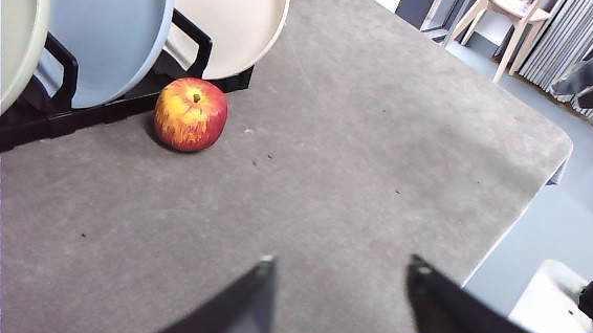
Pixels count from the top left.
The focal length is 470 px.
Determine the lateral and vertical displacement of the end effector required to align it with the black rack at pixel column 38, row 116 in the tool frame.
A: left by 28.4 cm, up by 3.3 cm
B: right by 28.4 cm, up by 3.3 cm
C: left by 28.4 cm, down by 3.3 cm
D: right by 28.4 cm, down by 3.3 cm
C

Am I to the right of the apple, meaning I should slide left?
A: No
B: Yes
B

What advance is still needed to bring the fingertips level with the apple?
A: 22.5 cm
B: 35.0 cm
B

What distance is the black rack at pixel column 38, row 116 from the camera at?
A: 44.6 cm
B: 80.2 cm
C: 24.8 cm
A

